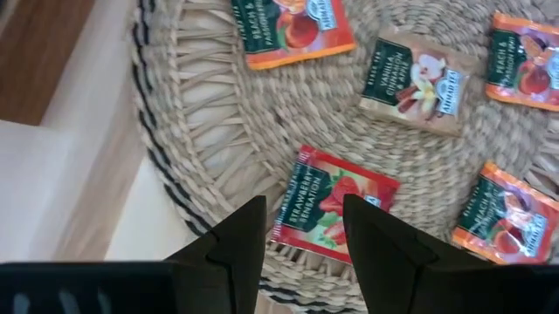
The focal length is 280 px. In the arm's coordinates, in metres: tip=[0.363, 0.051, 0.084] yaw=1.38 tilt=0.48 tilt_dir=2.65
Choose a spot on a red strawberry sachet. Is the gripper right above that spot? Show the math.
Red strawberry sachet: at (333, 208)
Where the gripper would land: (278, 201)
Error right in the image ~ 0.037 m
Error up in the image ~ -0.004 m
Image right, in the arm's axes = (cos(yaw), sin(yaw)) = (cos(1.38), sin(1.38)) = (0.190, 0.982)
Image up, in the arm's axes = (-sin(yaw), cos(yaw)) = (-0.982, 0.190)
Move = error right * image right + error up * image up = 0.037 * (0.190, 0.982) + (-0.004) * (-0.982, 0.190) = (0.011, 0.036) m
Goal = tip + move = (0.363, 0.051) + (0.011, 0.036) = (0.374, 0.087) m
Length of the move = sqrt(0.011**2 + 0.036**2) = 0.038 m
Lined up (within 0.02 m)? 0.038 >= 0.02, so no
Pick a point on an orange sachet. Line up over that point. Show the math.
Orange sachet: at (293, 31)
Where the gripper would land: (278, 201)
Error right in the image ~ 0.008 m
Error up in the image ~ 0.113 m
Image right, in the arm's axes = (cos(yaw), sin(yaw)) = (cos(1.38), sin(1.38)) = (0.190, 0.982)
Image up, in the arm's axes = (-sin(yaw), cos(yaw)) = (-0.982, 0.190)
Move = error right * image right + error up * image up = 0.008 * (0.190, 0.982) + 0.113 * (-0.982, 0.190) = (-0.109, 0.029) m
Goal = tip + move = (0.363, 0.051) + (-0.109, 0.029) = (0.254, 0.080) m
Length of the move = sqrt((-0.109)**2 + 0.029**2) = 0.113 m
Lined up already (within 0.02 m)? 0.113 >= 0.02, so no
